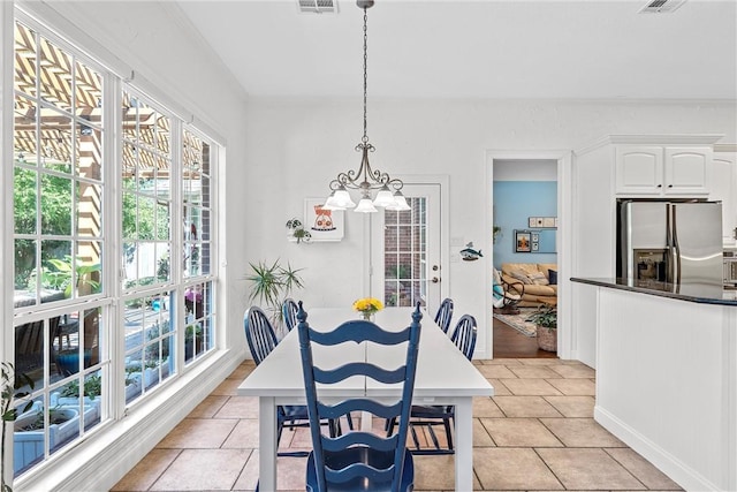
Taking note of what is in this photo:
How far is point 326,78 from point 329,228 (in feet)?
5.07

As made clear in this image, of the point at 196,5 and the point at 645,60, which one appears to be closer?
the point at 196,5

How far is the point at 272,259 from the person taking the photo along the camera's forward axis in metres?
4.70

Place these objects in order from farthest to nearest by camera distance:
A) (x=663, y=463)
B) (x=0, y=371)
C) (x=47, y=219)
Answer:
(x=663, y=463)
(x=47, y=219)
(x=0, y=371)

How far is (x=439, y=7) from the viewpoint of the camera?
111 inches

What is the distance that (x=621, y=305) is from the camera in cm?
273

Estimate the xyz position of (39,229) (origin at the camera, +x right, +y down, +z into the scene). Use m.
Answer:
(-1.43, -0.07, 1.81)

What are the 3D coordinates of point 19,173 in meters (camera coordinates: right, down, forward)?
(-1.43, -0.30, 1.71)

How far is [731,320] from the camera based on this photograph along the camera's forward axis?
1.94 meters

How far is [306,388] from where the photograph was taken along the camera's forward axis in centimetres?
146

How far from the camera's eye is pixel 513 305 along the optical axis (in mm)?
7824

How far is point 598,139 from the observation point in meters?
4.21

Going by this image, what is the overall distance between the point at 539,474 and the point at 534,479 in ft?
0.26

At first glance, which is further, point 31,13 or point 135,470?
point 135,470

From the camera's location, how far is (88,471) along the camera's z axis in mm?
2010

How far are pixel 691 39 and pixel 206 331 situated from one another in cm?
477

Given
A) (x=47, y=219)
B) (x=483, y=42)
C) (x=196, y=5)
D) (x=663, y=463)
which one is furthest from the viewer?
(x=483, y=42)

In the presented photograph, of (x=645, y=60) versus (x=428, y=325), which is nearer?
(x=428, y=325)

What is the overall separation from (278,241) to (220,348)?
1292 millimetres

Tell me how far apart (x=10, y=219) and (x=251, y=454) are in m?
1.77

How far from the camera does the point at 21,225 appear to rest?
1.72 m

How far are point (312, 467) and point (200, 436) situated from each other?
1549 millimetres

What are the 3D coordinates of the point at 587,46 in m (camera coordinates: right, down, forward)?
(1.78, -1.62, 3.39)
